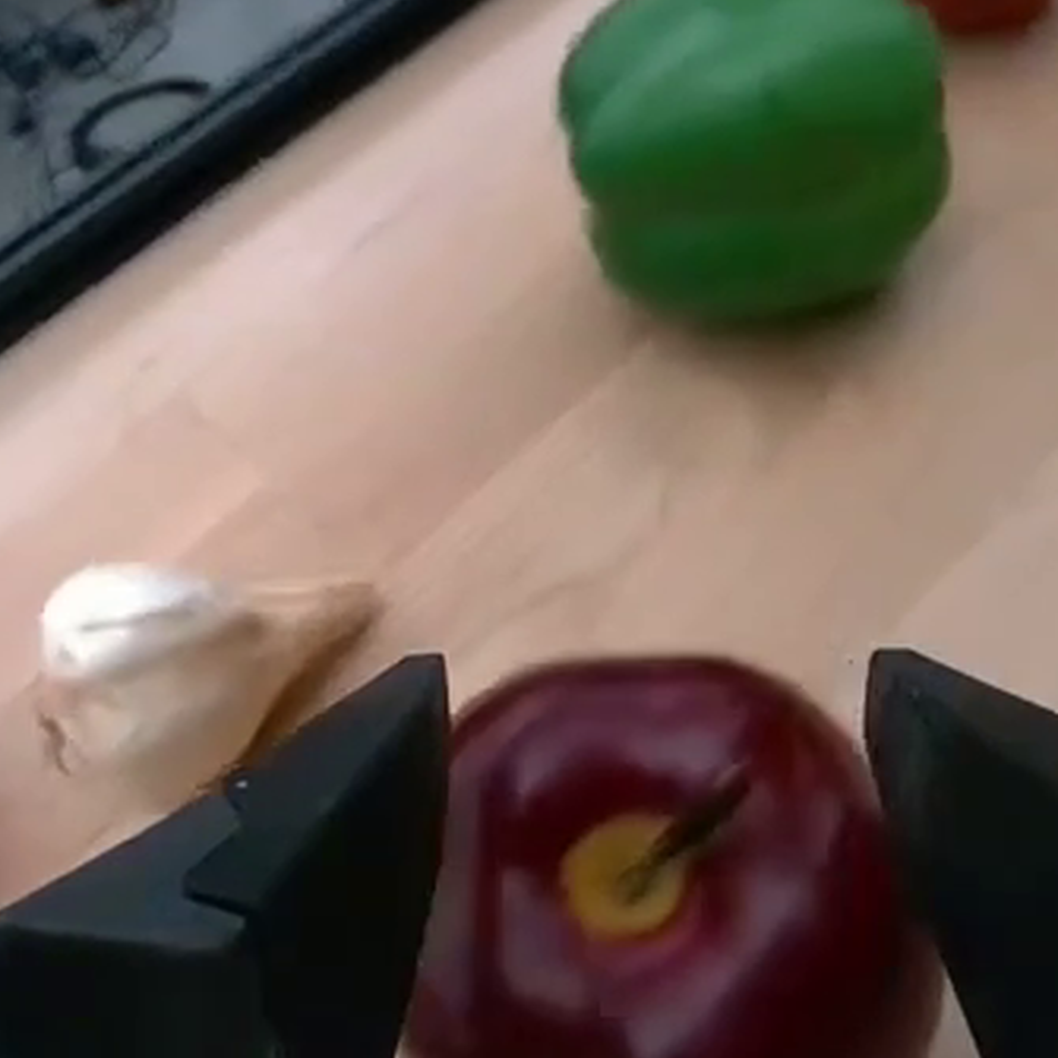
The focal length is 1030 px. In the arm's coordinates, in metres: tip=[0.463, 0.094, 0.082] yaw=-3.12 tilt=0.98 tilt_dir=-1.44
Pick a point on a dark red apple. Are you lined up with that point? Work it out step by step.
Dark red apple: pixel (661, 904)
Spot straight below the gripper: (659, 749)
Error right in the picture ≈ 0.000 m
Error up in the picture ≈ -0.017 m
Picture right, in the arm's axes = (cos(yaw), sin(yaw)) = (cos(-3.12), sin(-3.12)) = (-1.000, -0.022)
Picture up, in the arm's axes = (-sin(yaw), cos(yaw)) = (0.022, -1.000)
Move = error right × picture right + error up × picture up = 0.000 × (-1.000, -0.022) + (-0.017) × (0.022, -1.000) = (0.000, 0.017) m
Target = tip + move = (0.463, 0.094) + (0.000, 0.017) = (0.463, 0.111) m
Distance to move = √(0.000² + 0.017²) = 0.017 m
Lined up (within 0.02 m)? 0.017 < 0.02, so yes
